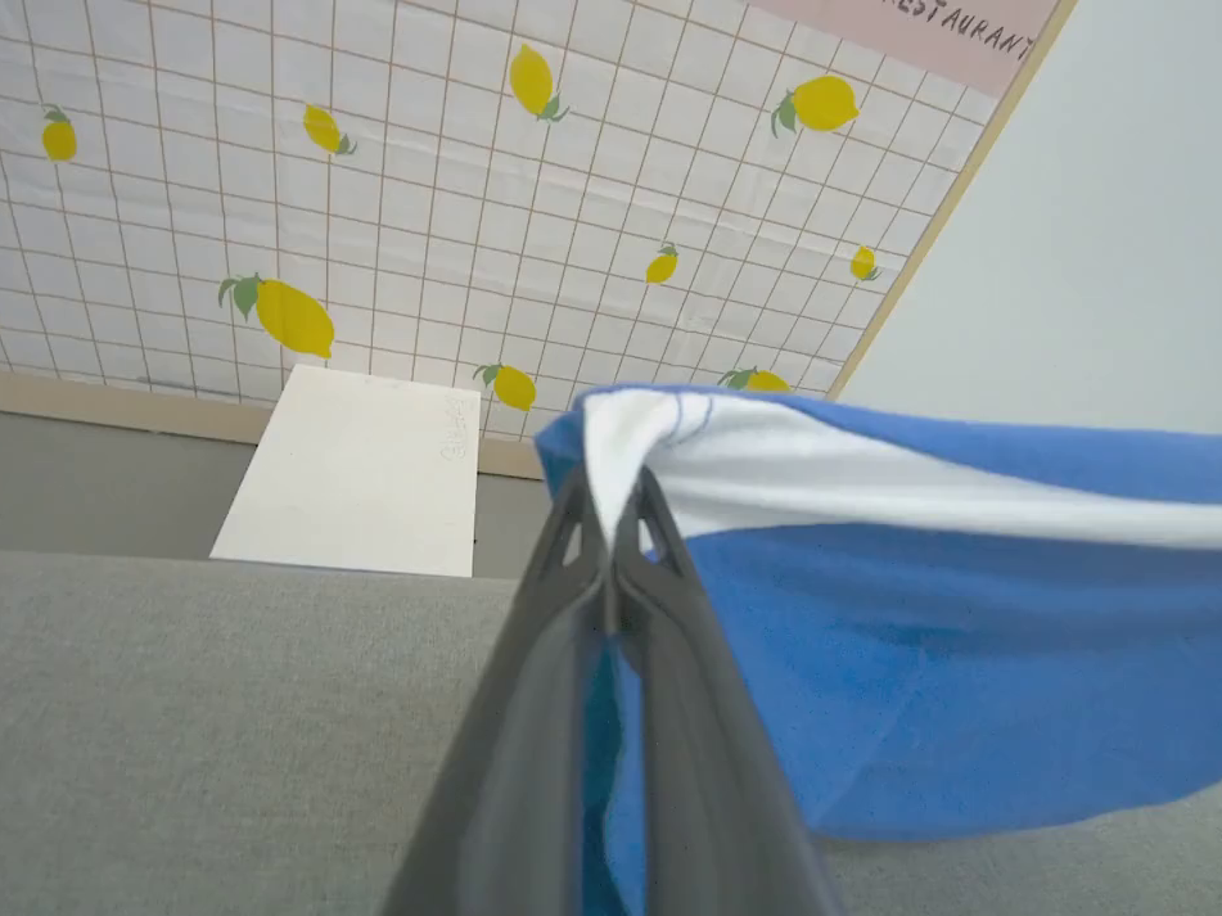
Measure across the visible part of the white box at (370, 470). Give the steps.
Real size ≈ 22.0 cm
Endpoints: (251, 460), (475, 480)
Apparent size = √((475 − 251)² + (480 − 460)²) = 225 px
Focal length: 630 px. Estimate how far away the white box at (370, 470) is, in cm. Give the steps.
Distance from the camera = focal length × real size / apparent size = 630 × 22.0 / 225 = 61.6 cm
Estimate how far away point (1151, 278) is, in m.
0.980
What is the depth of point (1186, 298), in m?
1.008
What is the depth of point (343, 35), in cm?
53.0
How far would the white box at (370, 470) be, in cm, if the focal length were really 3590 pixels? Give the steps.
Distance from the camera = focal length × real size / apparent size = 3590 × 22.0 / 225 = 351.0 cm
